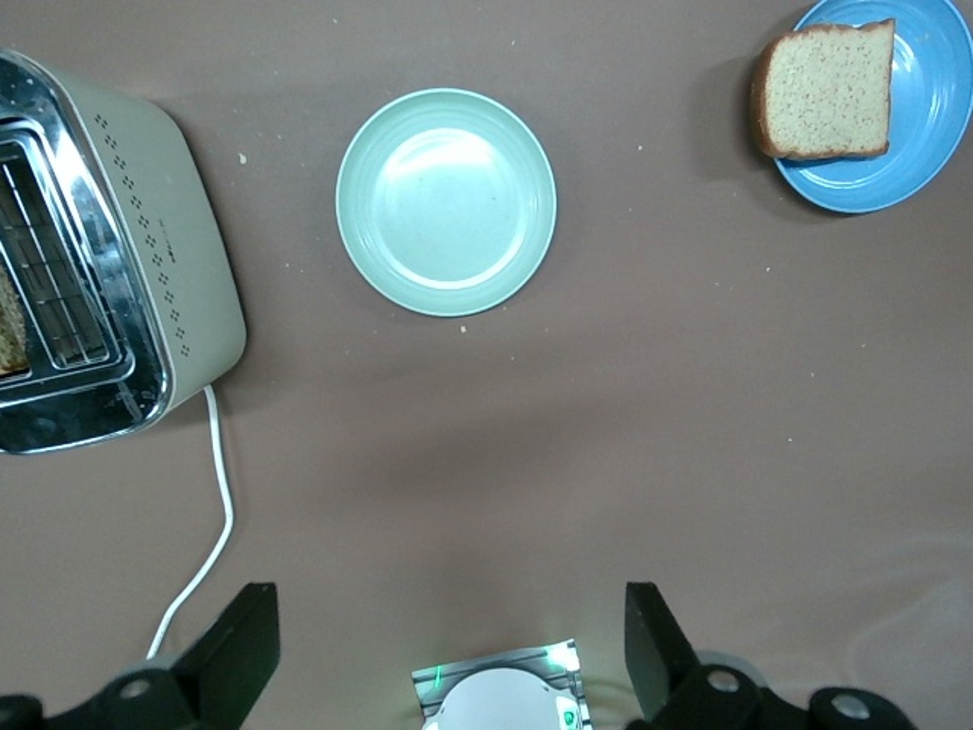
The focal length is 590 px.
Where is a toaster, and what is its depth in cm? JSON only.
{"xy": [113, 254], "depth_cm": 37.3}
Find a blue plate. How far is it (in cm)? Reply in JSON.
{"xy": [934, 46], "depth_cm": 53.7}
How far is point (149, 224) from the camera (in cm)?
40.6
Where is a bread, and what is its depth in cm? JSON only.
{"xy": [823, 76], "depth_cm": 50.9}
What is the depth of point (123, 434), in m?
0.406
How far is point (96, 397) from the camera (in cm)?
39.4
